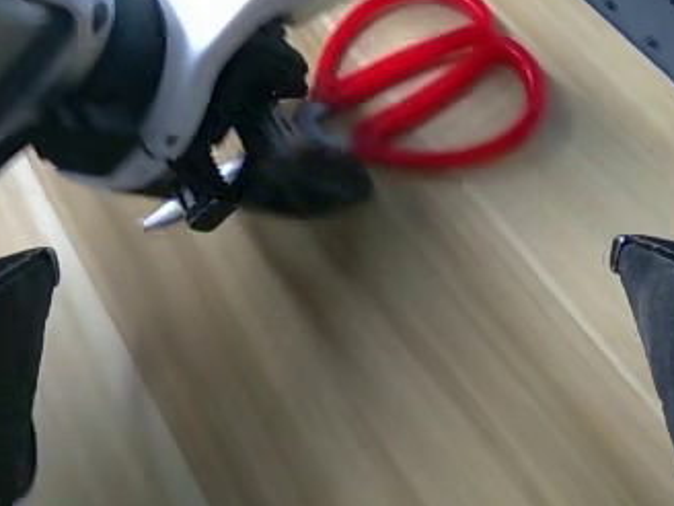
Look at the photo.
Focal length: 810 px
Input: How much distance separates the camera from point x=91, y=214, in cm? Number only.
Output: 30.2
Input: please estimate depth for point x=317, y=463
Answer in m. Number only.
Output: 0.265
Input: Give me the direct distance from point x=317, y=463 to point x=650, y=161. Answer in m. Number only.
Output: 0.166
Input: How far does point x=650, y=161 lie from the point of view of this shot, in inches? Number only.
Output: 12.2
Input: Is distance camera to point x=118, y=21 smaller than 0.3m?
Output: Yep.
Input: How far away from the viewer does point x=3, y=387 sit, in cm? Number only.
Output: 8.4
